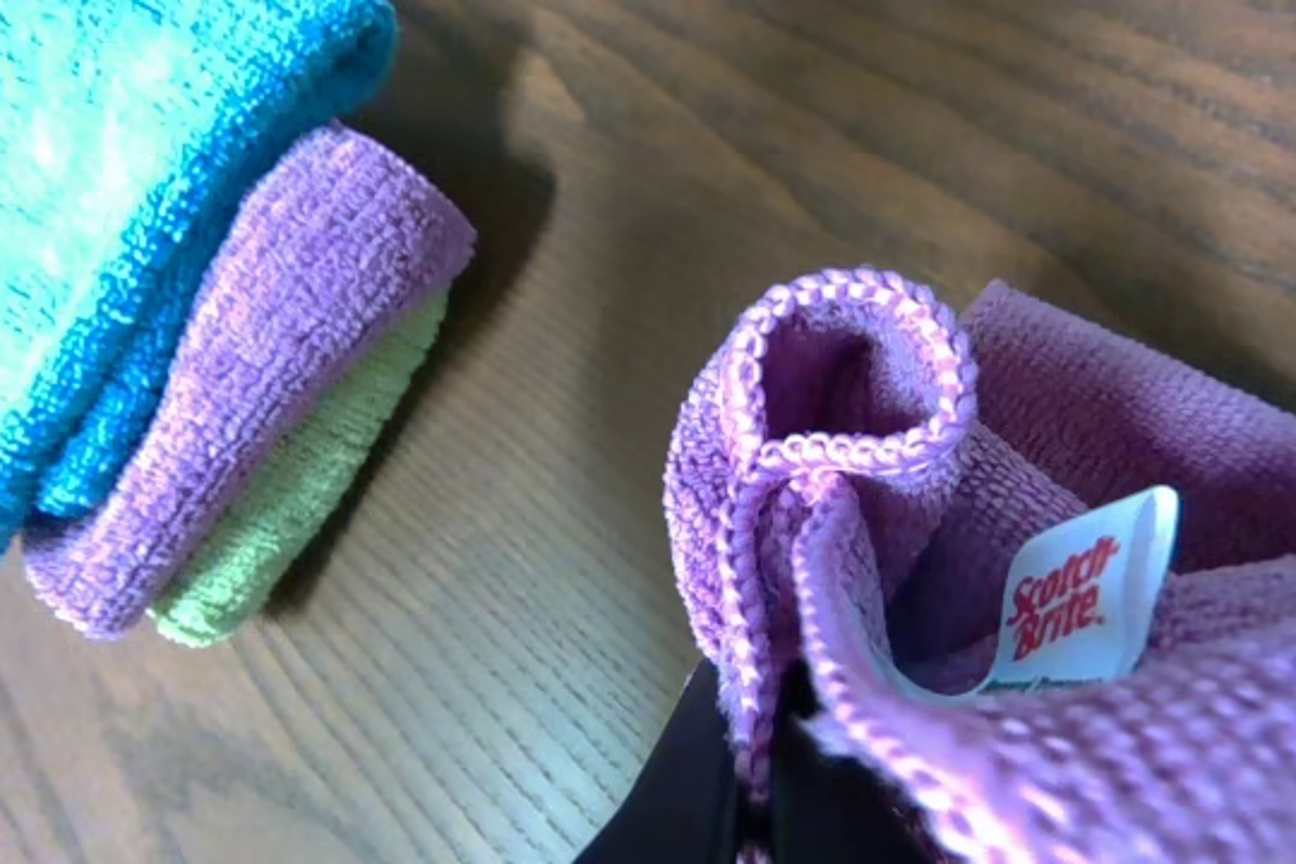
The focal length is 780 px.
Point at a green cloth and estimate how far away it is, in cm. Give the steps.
Location: (214, 596)
Endpoints: (178, 643), (445, 297)
Apparent size = √((445 - 178)² + (643 - 297)²) = 437 px
Physical size ≈ 10.8 cm
Distance from the camera = focal length × physical size / apparent size = 780 × 10.8 / 437 = 19.3 cm
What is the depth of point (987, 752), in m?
0.06
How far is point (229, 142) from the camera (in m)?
0.17
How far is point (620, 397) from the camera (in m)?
0.18
